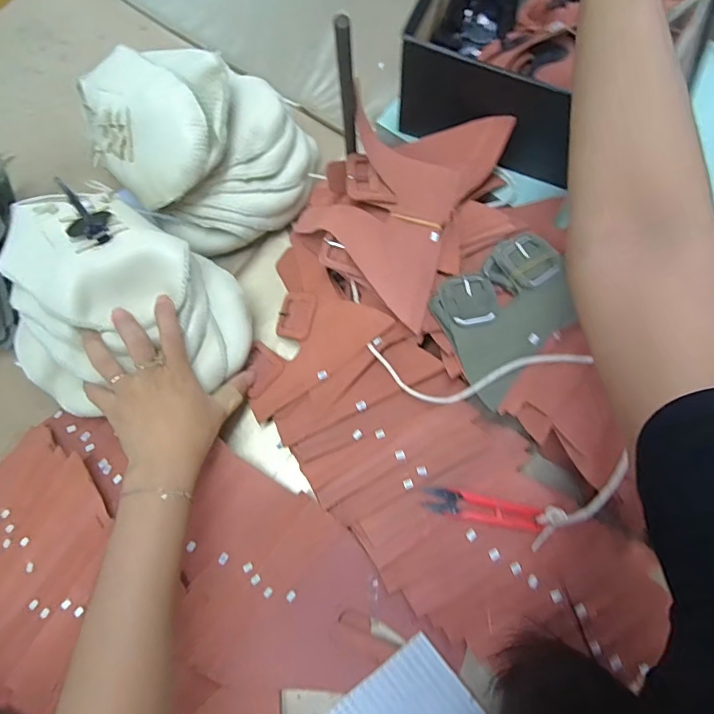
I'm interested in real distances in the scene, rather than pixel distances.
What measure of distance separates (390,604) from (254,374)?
0.241 metres

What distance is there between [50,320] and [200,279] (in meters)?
0.129

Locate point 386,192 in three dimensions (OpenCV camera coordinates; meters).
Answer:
(0.027, -0.153, 0.439)

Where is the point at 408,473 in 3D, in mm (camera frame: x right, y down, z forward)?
(45, 102, 414)

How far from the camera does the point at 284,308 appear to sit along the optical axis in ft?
1.606

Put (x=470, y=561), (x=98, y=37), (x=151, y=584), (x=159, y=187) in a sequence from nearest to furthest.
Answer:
(x=151, y=584), (x=470, y=561), (x=159, y=187), (x=98, y=37)

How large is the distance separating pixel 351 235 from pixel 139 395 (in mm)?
229

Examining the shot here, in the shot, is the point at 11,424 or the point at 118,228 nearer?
the point at 118,228

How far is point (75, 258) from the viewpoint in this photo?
40.0cm

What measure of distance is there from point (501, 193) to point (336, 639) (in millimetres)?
455

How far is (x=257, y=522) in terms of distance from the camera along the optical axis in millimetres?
421

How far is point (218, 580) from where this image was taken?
0.407m

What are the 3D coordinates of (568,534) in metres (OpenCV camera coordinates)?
(0.180, 0.151, 0.400)

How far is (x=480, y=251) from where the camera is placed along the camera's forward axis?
446 millimetres

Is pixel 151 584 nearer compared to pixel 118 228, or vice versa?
pixel 151 584

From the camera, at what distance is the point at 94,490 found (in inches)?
16.76

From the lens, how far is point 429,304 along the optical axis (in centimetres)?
42.4

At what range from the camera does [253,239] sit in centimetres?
49.6

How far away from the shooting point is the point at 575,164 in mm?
308

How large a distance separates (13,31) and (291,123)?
450mm

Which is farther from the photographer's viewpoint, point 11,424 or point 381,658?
point 11,424

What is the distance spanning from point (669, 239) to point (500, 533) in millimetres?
262

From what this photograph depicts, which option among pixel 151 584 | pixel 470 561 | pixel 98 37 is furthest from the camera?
pixel 98 37
